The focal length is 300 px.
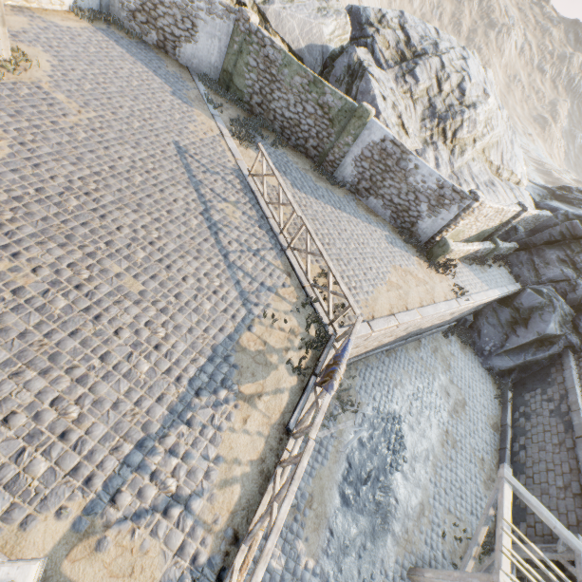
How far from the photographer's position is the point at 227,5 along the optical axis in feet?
41.1

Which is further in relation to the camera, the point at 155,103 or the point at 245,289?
the point at 155,103

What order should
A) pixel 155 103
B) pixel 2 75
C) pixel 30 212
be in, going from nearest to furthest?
pixel 30 212 < pixel 2 75 < pixel 155 103

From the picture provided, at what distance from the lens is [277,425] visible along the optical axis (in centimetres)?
642

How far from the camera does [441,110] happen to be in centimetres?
1796

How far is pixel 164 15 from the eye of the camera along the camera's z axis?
13.2 m

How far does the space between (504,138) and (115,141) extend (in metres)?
26.8

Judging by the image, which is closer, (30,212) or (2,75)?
(30,212)

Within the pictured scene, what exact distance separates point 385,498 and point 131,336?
965 centimetres

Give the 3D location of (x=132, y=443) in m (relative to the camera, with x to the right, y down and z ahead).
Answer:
(-2.65, 2.56, 5.08)

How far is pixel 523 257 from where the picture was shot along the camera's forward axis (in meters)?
19.4

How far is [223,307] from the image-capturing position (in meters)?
7.51

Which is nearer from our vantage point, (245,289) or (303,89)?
(245,289)

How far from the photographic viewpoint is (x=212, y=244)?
8.54 m

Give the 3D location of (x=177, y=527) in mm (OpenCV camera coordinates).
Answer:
(-1778, 3691, 4738)

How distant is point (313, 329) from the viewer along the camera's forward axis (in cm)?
847

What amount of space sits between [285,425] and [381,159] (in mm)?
11836

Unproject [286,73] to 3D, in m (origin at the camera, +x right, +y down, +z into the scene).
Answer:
(-0.21, -9.35, 13.07)

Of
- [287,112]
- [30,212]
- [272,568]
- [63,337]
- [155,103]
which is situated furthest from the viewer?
[287,112]

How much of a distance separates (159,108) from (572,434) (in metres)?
20.9

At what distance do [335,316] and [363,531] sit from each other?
262 inches

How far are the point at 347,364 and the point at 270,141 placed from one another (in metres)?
10.5

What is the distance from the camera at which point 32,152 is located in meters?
7.51
